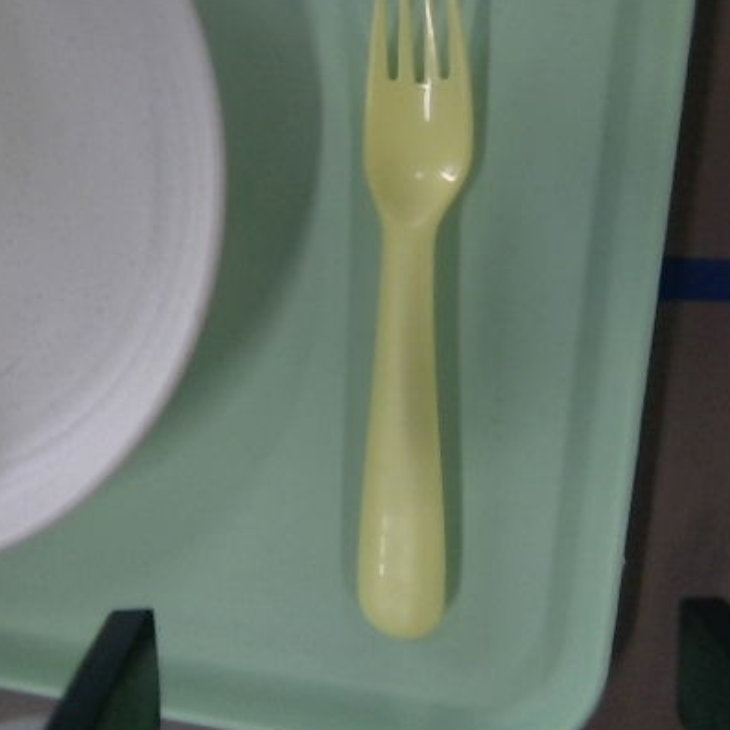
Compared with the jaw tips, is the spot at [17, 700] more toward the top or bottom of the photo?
bottom
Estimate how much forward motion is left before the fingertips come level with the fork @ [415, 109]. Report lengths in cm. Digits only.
4.5
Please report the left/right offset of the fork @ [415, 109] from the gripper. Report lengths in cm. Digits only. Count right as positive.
+0.3
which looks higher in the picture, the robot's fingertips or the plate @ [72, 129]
the plate @ [72, 129]
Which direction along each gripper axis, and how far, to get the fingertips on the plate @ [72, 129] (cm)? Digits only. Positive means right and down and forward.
-8.1, -9.8, +6.2
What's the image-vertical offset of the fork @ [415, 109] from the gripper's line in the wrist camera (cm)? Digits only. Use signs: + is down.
-10.1
